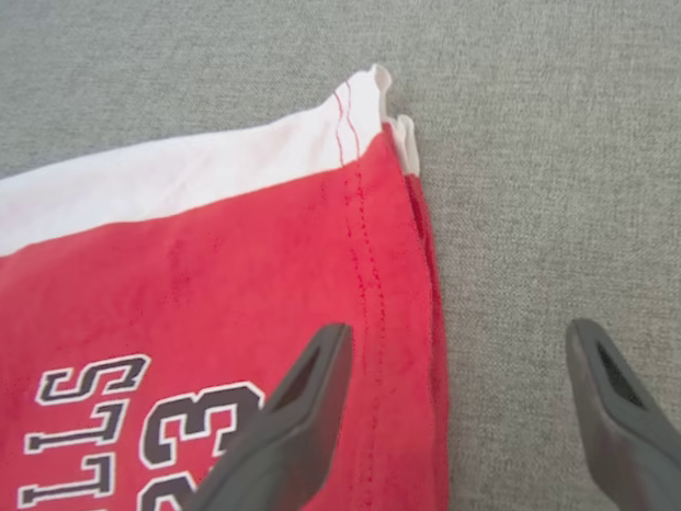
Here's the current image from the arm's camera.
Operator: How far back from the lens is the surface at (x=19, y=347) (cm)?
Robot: 16.3
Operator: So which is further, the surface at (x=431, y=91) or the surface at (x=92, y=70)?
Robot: surface at (x=92, y=70)
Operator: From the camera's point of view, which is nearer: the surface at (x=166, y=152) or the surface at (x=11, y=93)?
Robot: surface at (x=166, y=152)
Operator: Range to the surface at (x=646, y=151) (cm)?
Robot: 13.1
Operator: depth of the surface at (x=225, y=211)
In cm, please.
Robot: 16.6
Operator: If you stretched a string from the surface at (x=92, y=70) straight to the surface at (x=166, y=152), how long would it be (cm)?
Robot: 7.1
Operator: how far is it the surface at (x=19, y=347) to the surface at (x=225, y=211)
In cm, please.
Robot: 6.4
